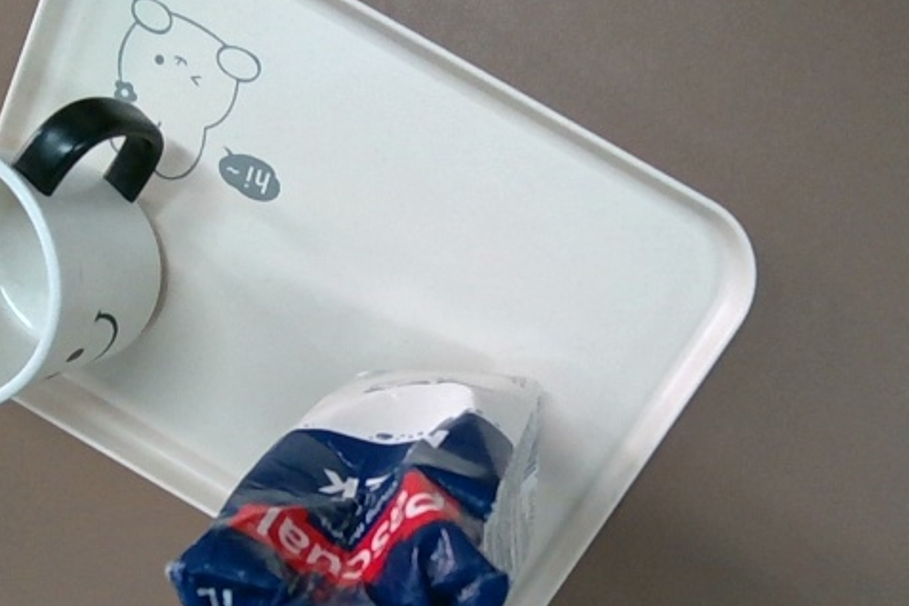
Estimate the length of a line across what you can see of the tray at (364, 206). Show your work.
Actual span ≈ 22.5 cm
Opposite edges: (192, 502), (446, 53)
Apparent span = sqrt((446 - 192)^2 + (502 - 53)^2) = 516 px
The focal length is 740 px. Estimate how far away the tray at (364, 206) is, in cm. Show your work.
Depth = focal length * actual span / apparent span = 740 * 22.5 / 516 = 32.3 cm
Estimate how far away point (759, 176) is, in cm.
28.4
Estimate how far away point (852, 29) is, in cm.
26.9
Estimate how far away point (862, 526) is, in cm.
30.9
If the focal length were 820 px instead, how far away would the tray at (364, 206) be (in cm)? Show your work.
Depth = focal length * actual span / apparent span = 820 * 22.5 / 516 = 35.8 cm
